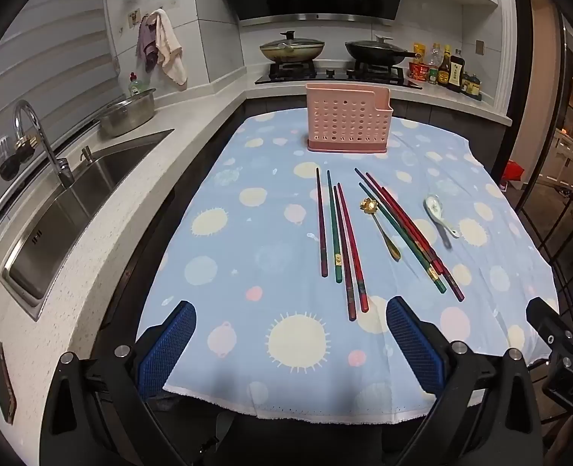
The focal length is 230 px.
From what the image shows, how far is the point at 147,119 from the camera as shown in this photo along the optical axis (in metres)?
0.697

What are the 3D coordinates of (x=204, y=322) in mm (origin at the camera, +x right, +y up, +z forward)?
(-97, -105, 248)

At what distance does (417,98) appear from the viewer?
2.387 ft

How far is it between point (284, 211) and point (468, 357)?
32.5cm

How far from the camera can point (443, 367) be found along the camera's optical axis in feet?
0.180

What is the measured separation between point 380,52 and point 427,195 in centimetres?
86.7

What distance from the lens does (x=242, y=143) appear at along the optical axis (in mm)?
539

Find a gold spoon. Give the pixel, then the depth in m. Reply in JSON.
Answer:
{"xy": [381, 225], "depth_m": 0.329}

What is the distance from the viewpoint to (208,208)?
1.272 ft

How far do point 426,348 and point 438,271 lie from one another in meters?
0.246

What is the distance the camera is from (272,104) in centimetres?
84.5

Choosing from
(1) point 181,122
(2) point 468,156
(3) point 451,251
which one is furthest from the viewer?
(1) point 181,122

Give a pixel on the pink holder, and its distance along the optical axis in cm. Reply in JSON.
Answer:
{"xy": [347, 117], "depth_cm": 42.3}

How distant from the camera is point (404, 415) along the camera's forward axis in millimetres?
154

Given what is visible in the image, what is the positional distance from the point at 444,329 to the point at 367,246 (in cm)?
15.4

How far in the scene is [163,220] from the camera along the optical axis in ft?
1.243

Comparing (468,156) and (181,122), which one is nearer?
(468,156)

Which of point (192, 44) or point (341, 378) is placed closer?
point (341, 378)

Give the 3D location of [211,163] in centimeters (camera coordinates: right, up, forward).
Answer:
(-20.5, 18.9, 59.1)
